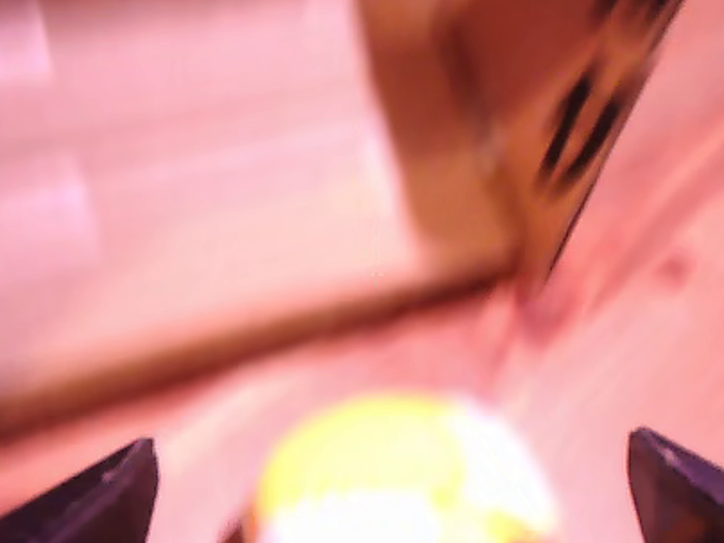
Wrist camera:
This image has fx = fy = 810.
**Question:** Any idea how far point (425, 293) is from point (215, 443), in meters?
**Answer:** Close to 0.061 m.

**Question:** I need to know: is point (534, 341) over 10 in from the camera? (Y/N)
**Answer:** N

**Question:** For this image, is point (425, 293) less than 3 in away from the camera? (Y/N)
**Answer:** N

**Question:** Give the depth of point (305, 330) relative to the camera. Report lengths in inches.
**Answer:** Looks like 7.2 in.

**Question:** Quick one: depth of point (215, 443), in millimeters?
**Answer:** It's roughly 164 mm from the lens.

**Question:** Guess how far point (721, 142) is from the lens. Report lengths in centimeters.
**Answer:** Depth: 24.6 cm.

